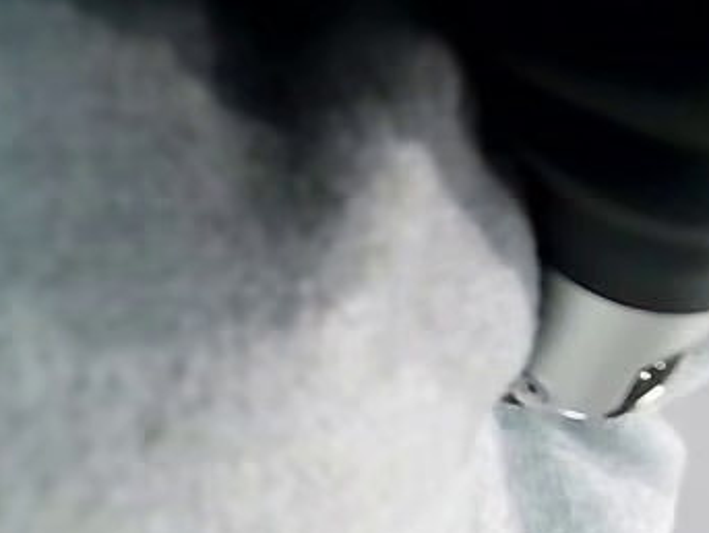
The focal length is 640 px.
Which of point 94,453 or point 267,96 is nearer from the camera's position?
point 94,453

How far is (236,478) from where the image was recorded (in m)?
0.060

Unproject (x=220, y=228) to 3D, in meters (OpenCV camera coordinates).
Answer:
(-0.013, -0.004, 0.064)

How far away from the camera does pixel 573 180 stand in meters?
0.074

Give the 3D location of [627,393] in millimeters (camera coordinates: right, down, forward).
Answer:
(38, 18, 95)

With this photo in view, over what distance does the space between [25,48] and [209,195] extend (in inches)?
0.83

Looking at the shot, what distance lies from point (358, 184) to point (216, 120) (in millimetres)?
16

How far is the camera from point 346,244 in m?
0.069

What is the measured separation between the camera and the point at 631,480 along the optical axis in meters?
0.123

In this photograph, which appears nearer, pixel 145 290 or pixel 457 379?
pixel 145 290

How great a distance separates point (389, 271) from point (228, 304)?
0.063 ft

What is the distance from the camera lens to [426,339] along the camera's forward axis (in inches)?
3.08

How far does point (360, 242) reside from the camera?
2.75 inches

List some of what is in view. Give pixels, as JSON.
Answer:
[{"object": "grey cushion", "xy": [29, 422]}]

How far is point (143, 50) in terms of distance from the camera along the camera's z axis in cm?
6.7

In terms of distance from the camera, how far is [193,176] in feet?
0.211

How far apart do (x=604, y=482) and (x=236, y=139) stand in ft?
0.307
